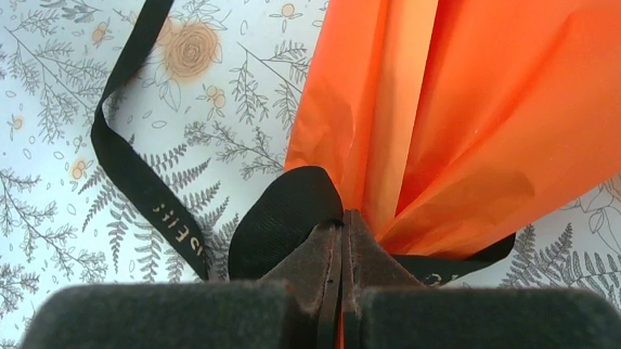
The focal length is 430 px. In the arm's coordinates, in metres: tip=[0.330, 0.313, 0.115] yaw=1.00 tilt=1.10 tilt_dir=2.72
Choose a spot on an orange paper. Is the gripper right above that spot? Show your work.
Orange paper: pixel (504, 54)
Going straight down, the gripper lands at: (394, 232)
Offset right in the image ≈ 0.061 m
Offset up in the image ≈ 0.079 m
Image right, in the arm's axes = (cos(yaw), sin(yaw)) = (cos(1.00), sin(1.00)) = (0.540, 0.841)
Image up, in the arm's axes = (-sin(yaw), cos(yaw)) = (-0.841, 0.540)
Move = offset right * image right + offset up * image up = 0.061 * (0.540, 0.841) + 0.079 * (-0.841, 0.540) = (-0.033, 0.094) m
New position = tip + move = (0.330, 0.313) + (-0.033, 0.094) = (0.297, 0.407) m
Length of the move = sqrt((-0.033)^2 + 0.094^2) = 0.100 m
Lined up (within 0.02 m)? 0.100 >= 0.02, so no
